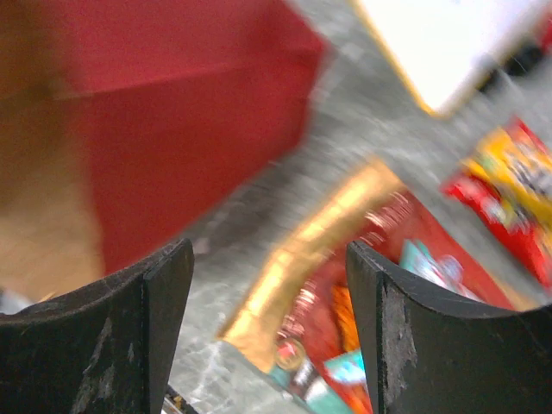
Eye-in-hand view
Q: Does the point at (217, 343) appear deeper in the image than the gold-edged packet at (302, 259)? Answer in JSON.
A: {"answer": true}
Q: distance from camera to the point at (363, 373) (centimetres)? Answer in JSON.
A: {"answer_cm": 25.5}
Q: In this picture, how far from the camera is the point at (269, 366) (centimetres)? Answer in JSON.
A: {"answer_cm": 30.6}
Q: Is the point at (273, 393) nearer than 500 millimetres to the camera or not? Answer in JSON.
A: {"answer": true}
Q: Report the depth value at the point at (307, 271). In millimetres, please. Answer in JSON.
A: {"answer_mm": 293}
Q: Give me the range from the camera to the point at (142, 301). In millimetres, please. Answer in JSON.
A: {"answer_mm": 97}
